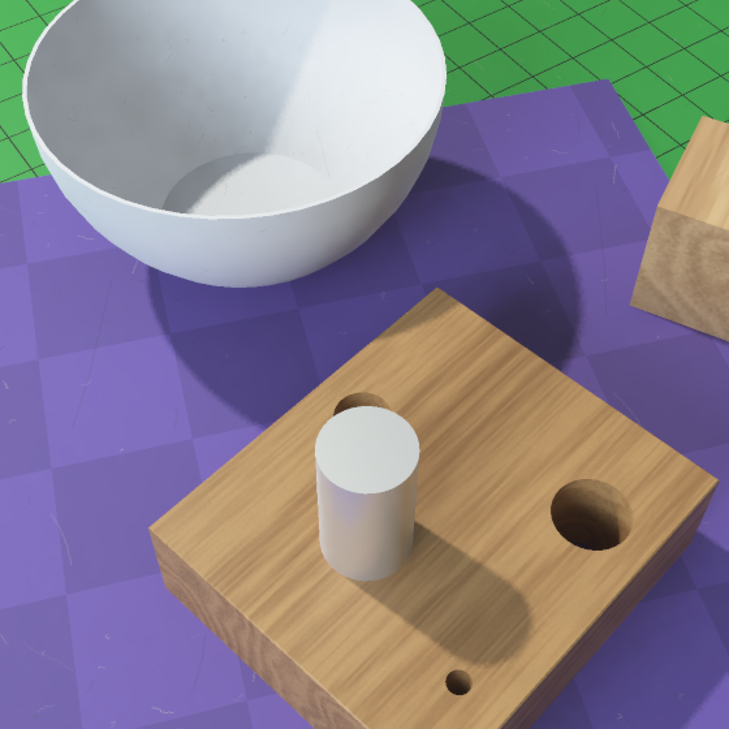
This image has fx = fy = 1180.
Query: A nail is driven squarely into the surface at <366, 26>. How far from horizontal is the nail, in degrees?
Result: 15
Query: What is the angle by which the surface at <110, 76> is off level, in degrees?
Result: 65
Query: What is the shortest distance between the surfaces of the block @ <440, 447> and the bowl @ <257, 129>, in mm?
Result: 28
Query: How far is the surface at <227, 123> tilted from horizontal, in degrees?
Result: 46
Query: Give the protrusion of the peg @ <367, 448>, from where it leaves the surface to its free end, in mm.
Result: 45
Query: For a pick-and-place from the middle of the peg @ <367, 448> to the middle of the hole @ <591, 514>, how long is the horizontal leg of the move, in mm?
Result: 64
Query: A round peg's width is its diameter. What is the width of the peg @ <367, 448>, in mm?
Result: 26
